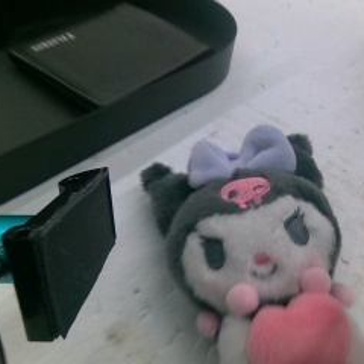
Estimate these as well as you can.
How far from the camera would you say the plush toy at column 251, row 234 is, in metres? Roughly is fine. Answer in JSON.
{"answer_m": 0.11}
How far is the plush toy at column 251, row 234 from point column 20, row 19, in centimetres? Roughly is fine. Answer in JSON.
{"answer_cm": 26}
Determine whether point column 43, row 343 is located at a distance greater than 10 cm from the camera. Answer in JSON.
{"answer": true}
